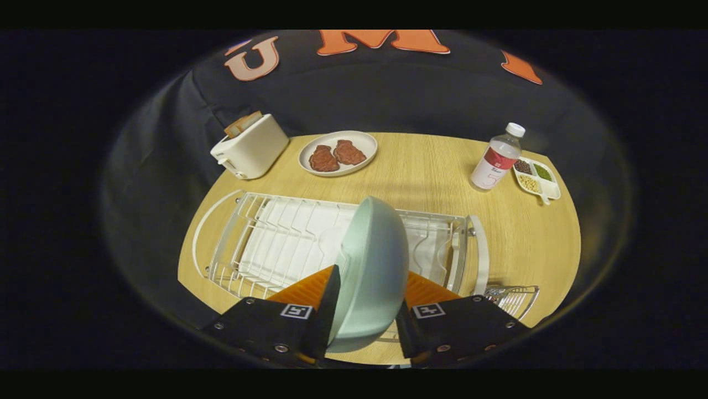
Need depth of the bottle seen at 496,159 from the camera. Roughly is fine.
23 centimeters
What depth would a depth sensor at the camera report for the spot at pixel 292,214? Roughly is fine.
36 centimeters
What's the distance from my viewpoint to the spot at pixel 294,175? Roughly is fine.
43 centimeters
